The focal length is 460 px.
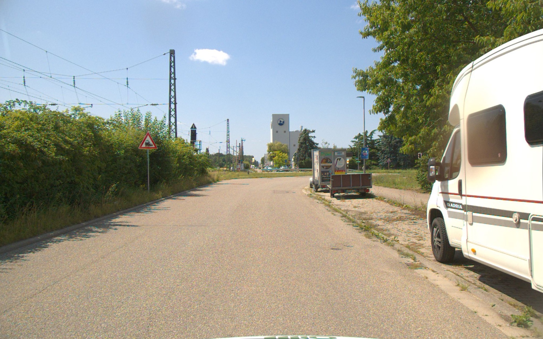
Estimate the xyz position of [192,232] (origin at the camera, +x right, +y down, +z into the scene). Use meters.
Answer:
(-1.91, 1.43, 10.42)

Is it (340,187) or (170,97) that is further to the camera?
(170,97)

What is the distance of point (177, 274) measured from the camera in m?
6.34

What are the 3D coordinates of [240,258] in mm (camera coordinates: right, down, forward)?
(-575, 1434, 7489)

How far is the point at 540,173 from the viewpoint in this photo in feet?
14.6

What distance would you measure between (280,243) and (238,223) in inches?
121

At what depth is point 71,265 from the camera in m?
6.92

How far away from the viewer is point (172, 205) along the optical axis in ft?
56.9

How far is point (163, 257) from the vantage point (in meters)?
7.54

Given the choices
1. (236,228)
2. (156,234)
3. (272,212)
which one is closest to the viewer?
(156,234)

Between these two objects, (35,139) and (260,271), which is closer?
(260,271)

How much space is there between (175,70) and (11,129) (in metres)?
29.4

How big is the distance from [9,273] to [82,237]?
3.14m

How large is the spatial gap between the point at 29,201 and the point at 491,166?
1000 centimetres

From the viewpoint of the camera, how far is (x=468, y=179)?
5999mm

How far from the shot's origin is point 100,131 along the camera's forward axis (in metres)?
15.7

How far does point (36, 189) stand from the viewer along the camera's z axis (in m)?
10.7

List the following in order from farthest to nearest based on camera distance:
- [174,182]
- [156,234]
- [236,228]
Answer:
[174,182] → [236,228] → [156,234]

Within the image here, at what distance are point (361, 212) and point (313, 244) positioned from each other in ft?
21.7

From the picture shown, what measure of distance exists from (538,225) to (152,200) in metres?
15.8

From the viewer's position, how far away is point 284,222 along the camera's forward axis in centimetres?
1246

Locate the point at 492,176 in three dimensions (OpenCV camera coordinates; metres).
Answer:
(2.55, 0.11, 5.37)

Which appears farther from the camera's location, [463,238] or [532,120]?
[463,238]
